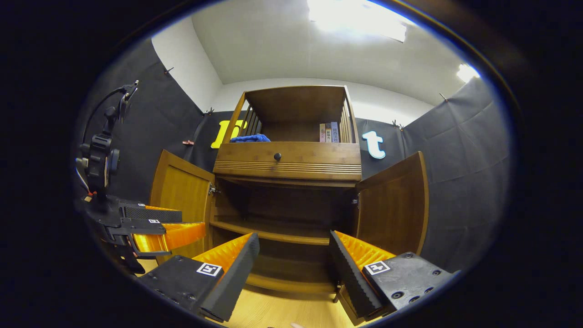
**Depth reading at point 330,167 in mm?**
roughly 462 mm

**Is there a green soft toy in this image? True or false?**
false

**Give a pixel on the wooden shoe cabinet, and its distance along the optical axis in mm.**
287,166, 489 mm

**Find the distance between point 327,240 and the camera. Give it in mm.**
roughly 453 mm

